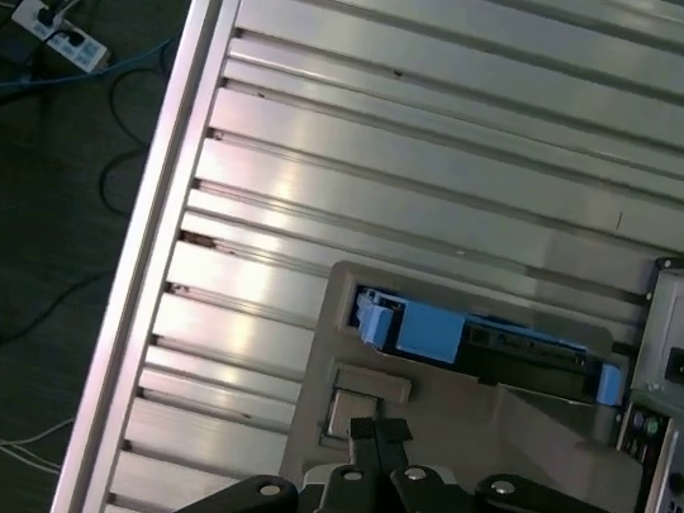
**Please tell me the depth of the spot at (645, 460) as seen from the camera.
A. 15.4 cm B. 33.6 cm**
B

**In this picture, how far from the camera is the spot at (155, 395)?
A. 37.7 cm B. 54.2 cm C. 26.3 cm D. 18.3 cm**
A

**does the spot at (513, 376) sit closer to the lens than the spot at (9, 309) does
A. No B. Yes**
B

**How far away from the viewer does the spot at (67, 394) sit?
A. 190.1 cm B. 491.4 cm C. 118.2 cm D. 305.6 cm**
C

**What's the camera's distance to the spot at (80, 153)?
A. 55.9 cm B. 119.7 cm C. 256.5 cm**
B

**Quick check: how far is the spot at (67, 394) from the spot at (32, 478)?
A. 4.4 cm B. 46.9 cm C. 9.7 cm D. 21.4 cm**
D

